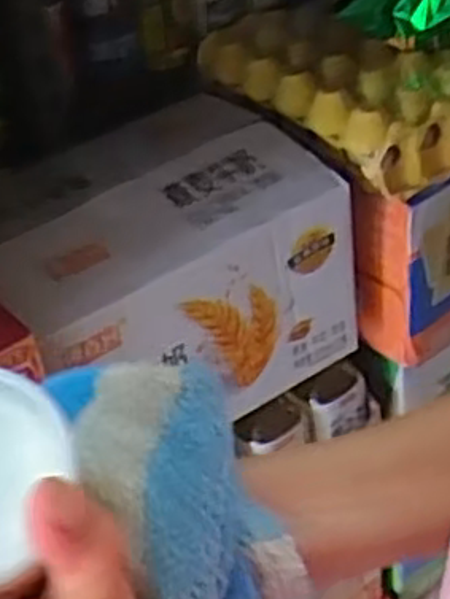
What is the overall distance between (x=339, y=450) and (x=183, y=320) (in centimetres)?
41.5

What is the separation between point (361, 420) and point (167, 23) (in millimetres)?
452

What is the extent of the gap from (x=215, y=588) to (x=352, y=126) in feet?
2.016

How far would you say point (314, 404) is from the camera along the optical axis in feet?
3.401

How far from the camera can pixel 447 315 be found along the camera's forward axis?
105.4 centimetres

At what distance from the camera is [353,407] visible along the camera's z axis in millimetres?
1054

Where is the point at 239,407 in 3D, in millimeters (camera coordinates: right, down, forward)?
(13, 101, 947)

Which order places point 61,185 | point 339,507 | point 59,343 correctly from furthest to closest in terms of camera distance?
1. point 61,185
2. point 59,343
3. point 339,507

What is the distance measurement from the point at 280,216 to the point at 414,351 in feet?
0.857

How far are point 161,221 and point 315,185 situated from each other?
0.462 feet

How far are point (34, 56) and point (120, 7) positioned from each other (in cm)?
10.2

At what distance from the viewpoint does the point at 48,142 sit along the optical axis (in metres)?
0.989

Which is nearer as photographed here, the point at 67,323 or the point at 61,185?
the point at 67,323

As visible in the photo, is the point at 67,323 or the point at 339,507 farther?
the point at 67,323

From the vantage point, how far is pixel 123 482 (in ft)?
1.147

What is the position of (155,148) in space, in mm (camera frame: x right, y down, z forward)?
(-63, -137, 926)

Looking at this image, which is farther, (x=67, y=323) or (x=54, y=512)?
(x=67, y=323)

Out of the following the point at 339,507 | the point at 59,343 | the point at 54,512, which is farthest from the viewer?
the point at 59,343

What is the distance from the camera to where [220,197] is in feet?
2.877

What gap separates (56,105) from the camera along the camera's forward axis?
981 millimetres

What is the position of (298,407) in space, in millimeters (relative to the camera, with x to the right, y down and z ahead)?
(74, 110, 1028)

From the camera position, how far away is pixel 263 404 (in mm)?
968

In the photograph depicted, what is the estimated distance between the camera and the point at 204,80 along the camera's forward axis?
1.050 meters
